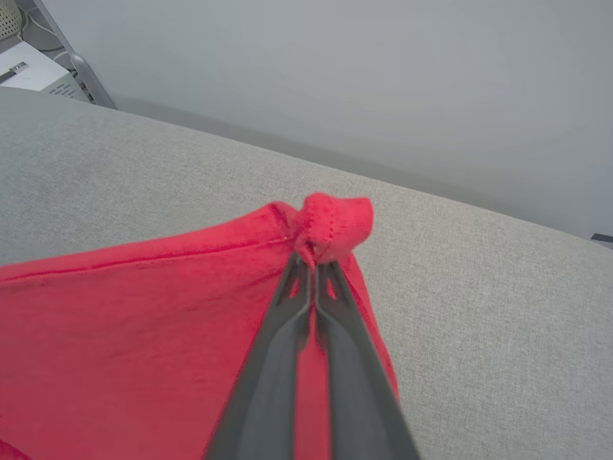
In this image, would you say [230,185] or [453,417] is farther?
[230,185]

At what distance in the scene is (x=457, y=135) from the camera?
0.47 m

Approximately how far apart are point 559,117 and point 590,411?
13.24 inches

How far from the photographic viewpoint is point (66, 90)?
80.4 cm

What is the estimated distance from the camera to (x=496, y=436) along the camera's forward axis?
252 millimetres

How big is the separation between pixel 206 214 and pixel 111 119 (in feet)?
0.76

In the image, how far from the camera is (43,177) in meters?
0.36

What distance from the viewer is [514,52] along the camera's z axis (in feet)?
1.15

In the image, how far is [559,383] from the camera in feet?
0.90

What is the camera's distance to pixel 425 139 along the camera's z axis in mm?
503

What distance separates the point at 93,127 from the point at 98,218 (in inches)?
6.44

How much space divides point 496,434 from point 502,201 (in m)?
0.41

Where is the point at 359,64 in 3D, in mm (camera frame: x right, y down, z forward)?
(74, -233, 439)

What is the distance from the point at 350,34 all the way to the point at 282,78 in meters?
0.14

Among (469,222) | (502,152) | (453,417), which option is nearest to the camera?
(453,417)

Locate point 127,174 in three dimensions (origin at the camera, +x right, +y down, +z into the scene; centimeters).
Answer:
(-21.5, -6.6, 36.7)

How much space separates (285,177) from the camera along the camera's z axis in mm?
381

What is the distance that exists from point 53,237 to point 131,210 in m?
0.08

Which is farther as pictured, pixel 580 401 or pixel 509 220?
pixel 509 220

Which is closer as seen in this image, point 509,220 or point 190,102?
point 509,220

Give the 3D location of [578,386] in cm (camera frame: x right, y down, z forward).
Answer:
(24.5, 14.1, 27.5)

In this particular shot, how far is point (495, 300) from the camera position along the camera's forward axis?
0.31 m

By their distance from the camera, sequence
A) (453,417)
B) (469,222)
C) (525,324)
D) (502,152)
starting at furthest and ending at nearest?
1. (502,152)
2. (469,222)
3. (525,324)
4. (453,417)
